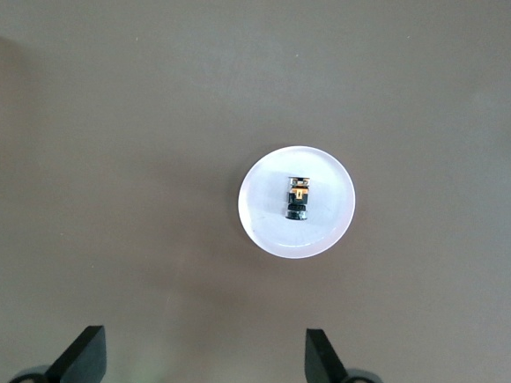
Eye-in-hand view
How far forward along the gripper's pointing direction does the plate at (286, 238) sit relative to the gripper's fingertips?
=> Roughly 41.0 cm ahead of the tips.
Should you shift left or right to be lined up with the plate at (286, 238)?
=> Going by the photo, right.
